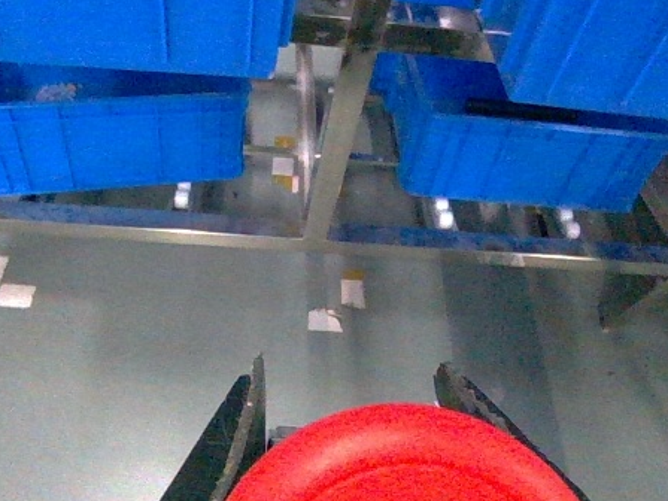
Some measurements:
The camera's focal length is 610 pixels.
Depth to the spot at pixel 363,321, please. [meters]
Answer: About 1.206 m.
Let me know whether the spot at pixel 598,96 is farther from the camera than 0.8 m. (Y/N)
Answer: N.
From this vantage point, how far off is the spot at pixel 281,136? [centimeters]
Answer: About 145.5 cm.
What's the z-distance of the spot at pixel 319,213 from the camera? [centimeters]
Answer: About 90.7 cm.
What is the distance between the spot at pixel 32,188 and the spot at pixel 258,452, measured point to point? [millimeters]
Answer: About 962 mm.
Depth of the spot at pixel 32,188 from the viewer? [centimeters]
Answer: About 91.7 cm.
